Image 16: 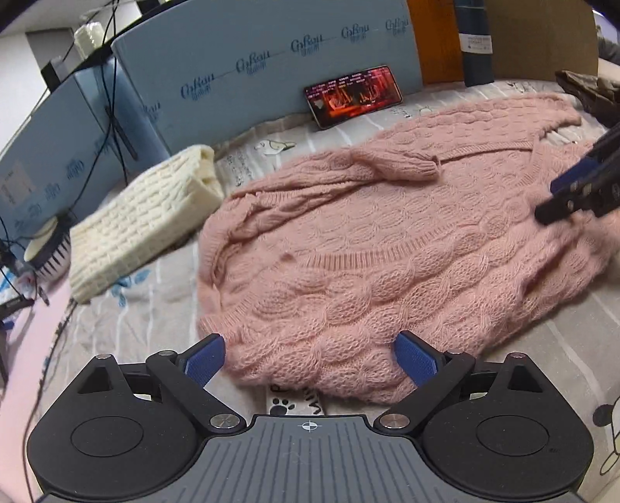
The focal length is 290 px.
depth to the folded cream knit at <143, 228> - 281 millimeters
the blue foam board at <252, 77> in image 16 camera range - 355 millimeters
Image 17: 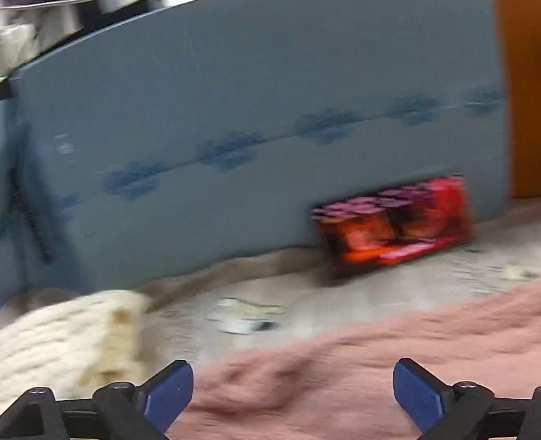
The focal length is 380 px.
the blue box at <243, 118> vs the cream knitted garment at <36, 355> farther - The blue box
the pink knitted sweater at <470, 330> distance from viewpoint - 192 millimeters
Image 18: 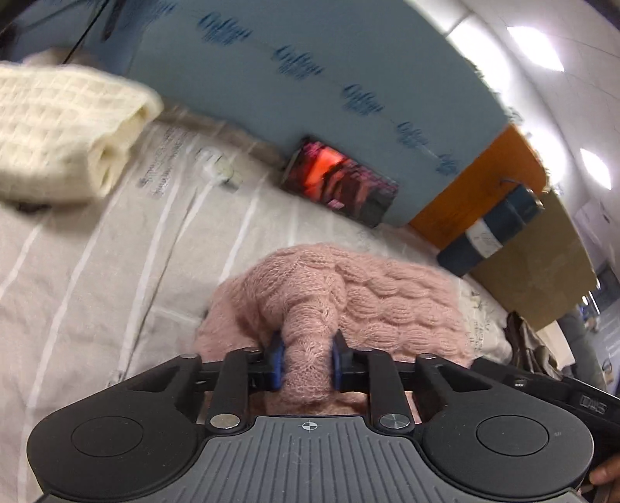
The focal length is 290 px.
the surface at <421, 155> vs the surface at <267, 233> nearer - The surface at <267, 233>
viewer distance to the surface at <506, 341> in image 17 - 175 millimeters
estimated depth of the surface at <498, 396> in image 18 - 62 millimeters
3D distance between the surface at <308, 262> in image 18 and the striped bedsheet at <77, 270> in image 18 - 145 millimeters
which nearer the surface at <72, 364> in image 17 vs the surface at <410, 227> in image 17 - The surface at <72, 364> in image 17
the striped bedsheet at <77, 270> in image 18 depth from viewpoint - 138 millimeters
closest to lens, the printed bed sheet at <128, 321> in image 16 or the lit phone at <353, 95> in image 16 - The printed bed sheet
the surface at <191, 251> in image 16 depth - 274 millimeters
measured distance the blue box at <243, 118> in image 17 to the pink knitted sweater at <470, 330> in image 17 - 238 millimeters
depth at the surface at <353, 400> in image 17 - 157 millimeters
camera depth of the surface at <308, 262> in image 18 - 135 millimeters
